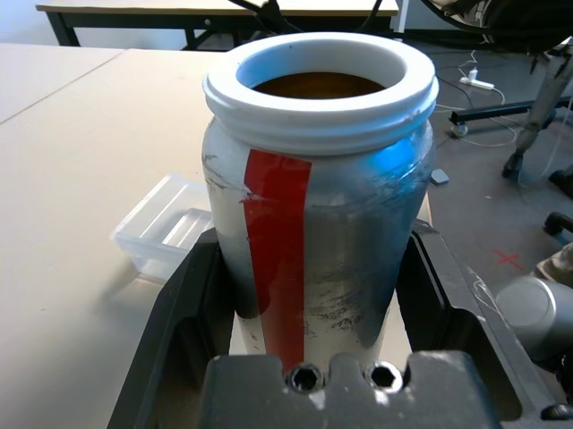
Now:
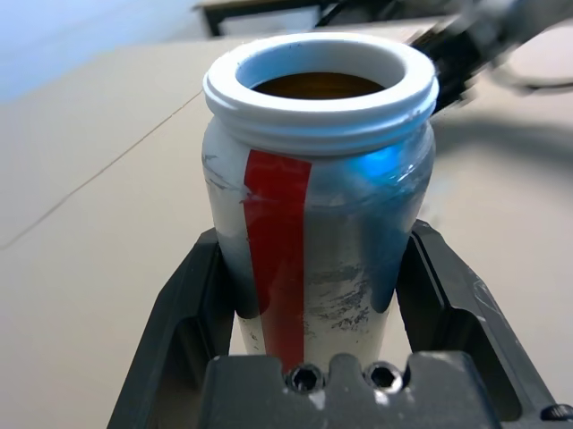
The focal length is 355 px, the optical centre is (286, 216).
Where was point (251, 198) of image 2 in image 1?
on the gripper
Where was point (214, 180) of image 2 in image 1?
on the gripper
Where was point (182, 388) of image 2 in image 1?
on the gripper
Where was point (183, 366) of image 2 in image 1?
on the gripper
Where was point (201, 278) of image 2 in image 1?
on the gripper
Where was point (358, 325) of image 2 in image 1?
on the gripper
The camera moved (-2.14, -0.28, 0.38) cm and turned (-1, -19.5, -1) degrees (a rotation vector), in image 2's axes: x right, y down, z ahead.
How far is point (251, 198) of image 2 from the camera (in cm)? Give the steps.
Same point in image 1: it moves with the camera, so can't triangulate
Estimated depth ≈ 7.4 cm
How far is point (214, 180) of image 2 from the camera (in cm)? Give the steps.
Same point in image 1: it moves with the camera, so can't triangulate
Estimated depth ≈ 8.1 cm
